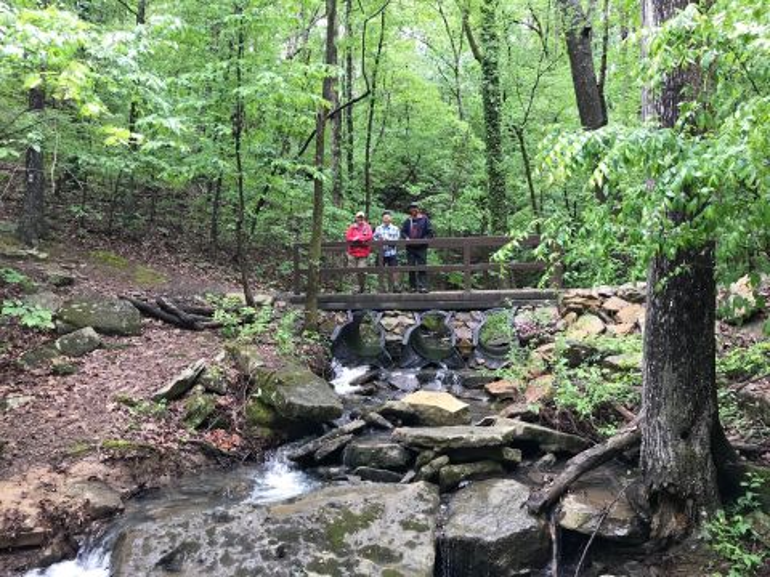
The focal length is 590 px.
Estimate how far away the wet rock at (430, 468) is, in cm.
643.4
